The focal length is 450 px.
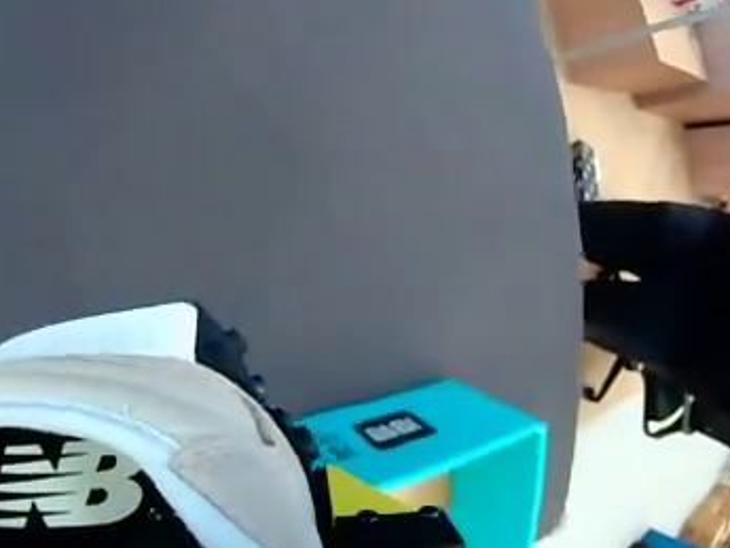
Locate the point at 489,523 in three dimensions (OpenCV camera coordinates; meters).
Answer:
(0.142, 0.260, 0.411)

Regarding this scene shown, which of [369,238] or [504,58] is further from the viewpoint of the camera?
[504,58]

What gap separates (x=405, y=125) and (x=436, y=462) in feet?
1.001

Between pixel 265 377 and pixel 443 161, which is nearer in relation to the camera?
pixel 265 377

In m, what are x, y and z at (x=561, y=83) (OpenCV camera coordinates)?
(0.821, -0.768, 1.585)

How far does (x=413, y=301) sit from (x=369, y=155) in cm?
14.6

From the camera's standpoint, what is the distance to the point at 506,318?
0.495m

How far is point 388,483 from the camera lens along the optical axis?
279mm

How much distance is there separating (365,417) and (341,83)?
30.6 cm

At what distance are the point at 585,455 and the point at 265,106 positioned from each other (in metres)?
2.149

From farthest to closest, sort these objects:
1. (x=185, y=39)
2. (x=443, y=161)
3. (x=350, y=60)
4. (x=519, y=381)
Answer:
(x=519, y=381) → (x=443, y=161) → (x=350, y=60) → (x=185, y=39)

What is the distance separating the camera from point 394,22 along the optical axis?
16.28 inches

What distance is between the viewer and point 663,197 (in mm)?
1978

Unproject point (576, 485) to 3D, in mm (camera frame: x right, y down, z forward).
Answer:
(1085, 1009, 1865)

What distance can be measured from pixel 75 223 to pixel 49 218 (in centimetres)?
2.3

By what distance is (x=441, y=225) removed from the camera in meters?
0.447

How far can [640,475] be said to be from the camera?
2.194 metres

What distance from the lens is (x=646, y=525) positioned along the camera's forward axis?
2.401m

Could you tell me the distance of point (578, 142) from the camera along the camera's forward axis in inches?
61.22

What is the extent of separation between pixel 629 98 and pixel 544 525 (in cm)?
205.0

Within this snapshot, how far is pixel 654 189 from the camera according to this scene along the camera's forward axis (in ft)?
6.335

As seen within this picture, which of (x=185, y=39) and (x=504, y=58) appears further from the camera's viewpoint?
(x=504, y=58)

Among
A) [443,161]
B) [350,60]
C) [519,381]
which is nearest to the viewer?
[350,60]
